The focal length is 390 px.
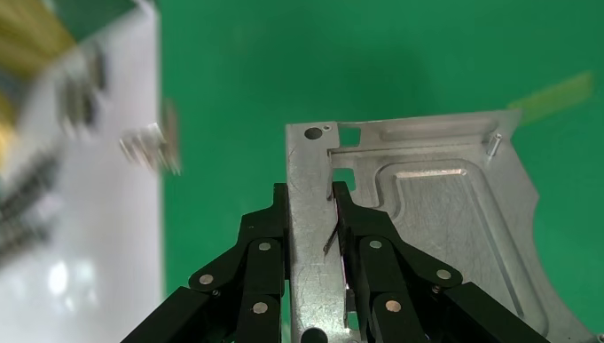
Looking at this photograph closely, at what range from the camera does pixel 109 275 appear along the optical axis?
18.68 inches

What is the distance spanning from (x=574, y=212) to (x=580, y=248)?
0.071 ft

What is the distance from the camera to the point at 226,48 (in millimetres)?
395

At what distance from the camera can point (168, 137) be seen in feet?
1.241

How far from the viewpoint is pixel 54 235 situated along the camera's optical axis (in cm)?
53.9

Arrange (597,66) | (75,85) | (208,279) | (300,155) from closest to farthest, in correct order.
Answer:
(208,279), (300,155), (597,66), (75,85)

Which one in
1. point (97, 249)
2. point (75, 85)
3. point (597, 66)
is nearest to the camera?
point (597, 66)

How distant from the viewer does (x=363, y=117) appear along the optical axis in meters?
0.309

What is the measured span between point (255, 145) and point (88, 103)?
425 mm

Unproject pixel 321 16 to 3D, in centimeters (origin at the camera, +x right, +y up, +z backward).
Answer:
(1.8, 14.3, -36.4)

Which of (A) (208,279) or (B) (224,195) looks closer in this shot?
(A) (208,279)

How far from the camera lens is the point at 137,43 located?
0.636 m

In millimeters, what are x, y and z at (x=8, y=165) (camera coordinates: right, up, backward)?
(-508, 10, -639)

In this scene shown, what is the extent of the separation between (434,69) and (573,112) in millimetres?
96

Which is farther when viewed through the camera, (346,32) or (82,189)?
(82,189)

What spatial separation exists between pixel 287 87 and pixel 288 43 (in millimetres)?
49

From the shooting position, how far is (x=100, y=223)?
1.682 ft

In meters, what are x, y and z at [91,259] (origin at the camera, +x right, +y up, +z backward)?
(-0.281, -0.117, -0.496)

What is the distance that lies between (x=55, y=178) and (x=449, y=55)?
578 millimetres

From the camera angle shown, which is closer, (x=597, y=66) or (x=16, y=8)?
(x=597, y=66)

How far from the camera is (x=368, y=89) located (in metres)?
0.317

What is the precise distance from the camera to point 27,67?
28.06 inches

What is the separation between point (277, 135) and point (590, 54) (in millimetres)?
228
